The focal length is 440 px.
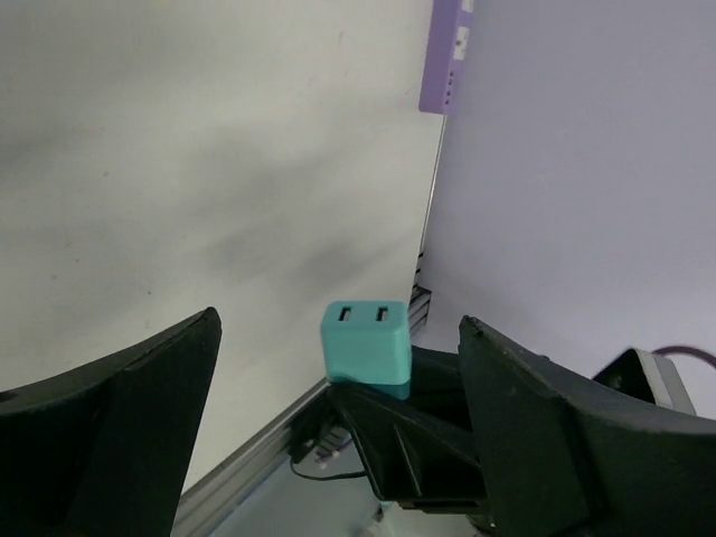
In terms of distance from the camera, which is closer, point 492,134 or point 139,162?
point 139,162

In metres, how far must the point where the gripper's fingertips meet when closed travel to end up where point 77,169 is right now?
0.169

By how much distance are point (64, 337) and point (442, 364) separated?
211 millimetres

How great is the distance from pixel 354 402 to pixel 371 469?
0.166ft

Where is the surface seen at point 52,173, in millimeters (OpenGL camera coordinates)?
(-149, 48, -211)

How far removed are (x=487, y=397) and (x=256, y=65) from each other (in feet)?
0.892

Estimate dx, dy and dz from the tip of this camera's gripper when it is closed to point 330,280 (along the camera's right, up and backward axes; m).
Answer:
(-0.022, 0.008, -0.328)

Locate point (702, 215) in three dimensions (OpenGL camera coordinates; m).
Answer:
(0.434, 0.070, -0.543)

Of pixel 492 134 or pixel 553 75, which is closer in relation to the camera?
pixel 553 75

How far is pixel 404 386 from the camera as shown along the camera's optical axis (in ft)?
0.692

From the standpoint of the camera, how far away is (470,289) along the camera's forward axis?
75.1 centimetres

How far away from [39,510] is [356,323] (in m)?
0.142

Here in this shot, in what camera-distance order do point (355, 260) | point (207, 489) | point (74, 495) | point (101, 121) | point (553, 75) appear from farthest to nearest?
point (553, 75) > point (355, 260) > point (207, 489) > point (101, 121) > point (74, 495)

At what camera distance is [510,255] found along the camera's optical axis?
69.3 centimetres

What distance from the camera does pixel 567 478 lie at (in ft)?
0.236

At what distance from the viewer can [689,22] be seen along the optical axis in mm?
495

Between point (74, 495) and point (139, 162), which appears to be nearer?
point (74, 495)

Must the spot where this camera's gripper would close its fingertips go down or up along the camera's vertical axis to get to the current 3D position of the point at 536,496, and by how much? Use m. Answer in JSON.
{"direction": "down", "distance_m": 0.026}

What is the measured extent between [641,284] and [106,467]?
2.249 ft

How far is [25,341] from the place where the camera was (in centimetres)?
22.5

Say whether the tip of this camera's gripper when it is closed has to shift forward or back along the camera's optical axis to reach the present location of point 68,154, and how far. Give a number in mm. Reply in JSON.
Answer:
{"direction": "forward", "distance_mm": 66}

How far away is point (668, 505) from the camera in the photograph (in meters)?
0.054

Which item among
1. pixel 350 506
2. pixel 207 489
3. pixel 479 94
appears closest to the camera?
pixel 207 489

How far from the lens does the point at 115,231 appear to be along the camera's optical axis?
24.9 cm

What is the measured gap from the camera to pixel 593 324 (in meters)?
0.657

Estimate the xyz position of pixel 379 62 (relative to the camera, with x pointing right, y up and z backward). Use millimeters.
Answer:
(23, 204, -425)

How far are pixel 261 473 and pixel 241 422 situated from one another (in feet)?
0.325
